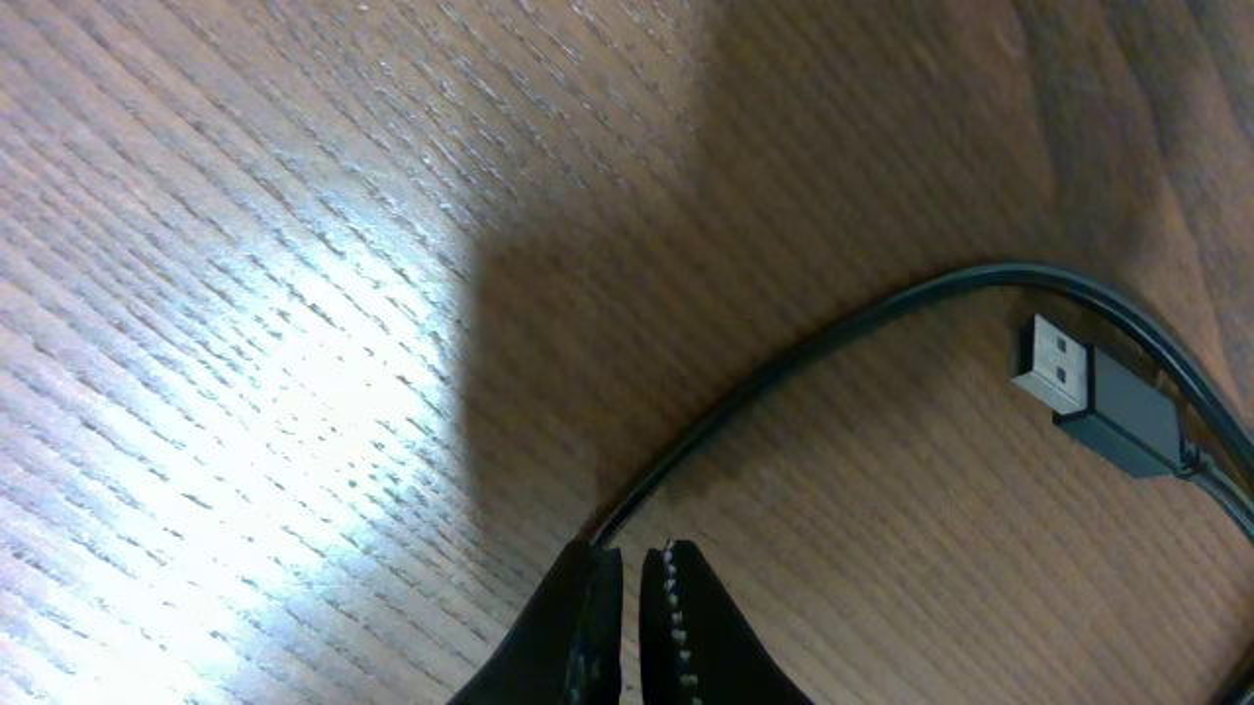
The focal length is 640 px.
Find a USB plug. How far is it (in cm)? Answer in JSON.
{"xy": [1076, 373], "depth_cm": 10.5}
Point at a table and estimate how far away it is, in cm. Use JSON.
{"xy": [238, 235], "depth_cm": 9.0}
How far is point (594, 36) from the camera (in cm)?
8.8
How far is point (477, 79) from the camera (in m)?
0.088
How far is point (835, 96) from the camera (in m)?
0.094
